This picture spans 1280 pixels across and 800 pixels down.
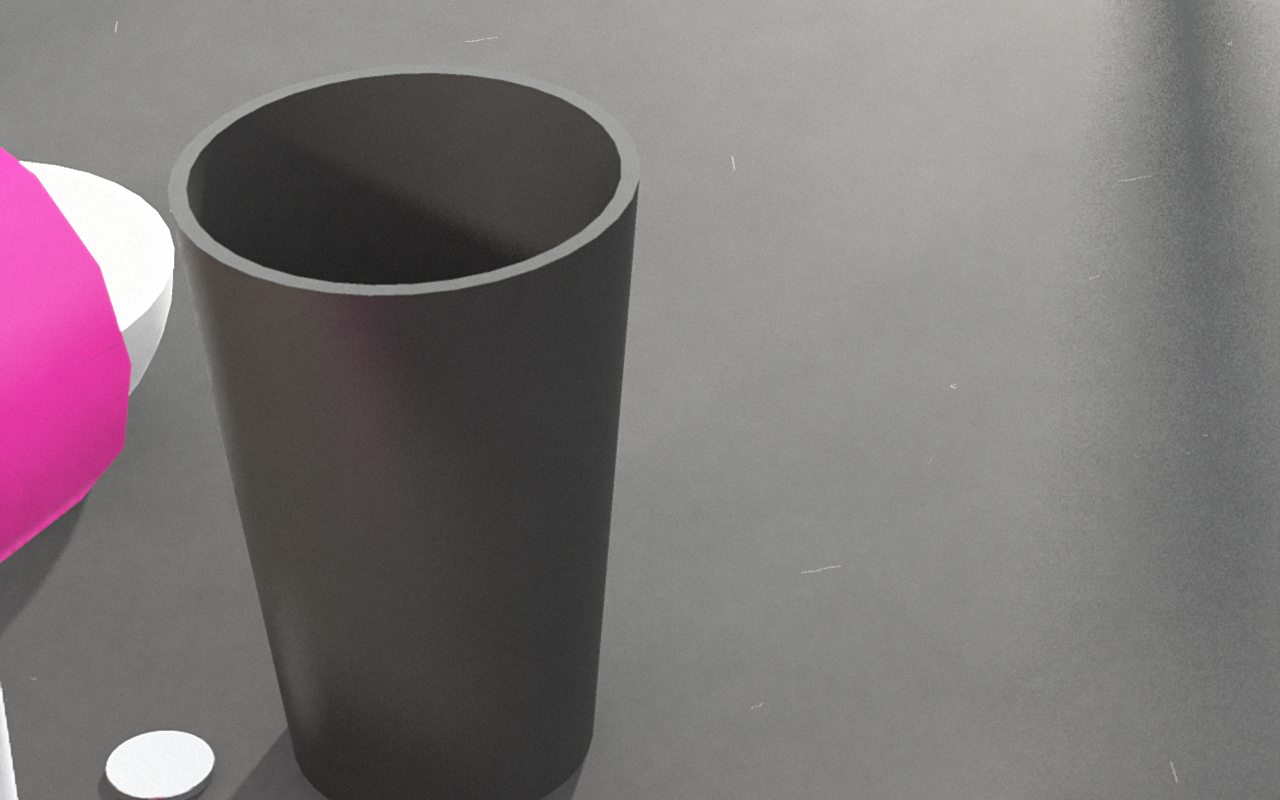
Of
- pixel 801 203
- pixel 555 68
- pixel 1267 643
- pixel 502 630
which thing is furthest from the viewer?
pixel 555 68

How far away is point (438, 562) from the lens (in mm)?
615

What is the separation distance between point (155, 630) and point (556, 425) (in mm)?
127

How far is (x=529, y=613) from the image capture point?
629 mm

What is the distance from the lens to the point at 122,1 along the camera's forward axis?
92.5 centimetres

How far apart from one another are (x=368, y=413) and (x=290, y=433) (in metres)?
0.02

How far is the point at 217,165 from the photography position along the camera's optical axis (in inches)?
24.73

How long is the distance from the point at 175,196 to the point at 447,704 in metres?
0.10

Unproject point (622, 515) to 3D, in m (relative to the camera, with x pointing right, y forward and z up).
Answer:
(-0.003, 0.731, -0.022)

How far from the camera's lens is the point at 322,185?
64.8 centimetres

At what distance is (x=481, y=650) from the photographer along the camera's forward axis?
629 millimetres

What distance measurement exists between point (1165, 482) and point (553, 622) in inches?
6.10

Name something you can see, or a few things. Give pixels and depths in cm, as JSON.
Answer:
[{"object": "cup", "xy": [420, 411], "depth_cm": 59.6}]

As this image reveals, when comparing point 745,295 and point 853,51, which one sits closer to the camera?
point 745,295

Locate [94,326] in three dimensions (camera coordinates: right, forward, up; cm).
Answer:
(-6.6, 46.1, 0.9)

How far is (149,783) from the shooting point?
661 mm

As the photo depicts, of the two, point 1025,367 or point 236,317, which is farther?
point 1025,367

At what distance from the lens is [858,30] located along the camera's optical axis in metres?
0.90
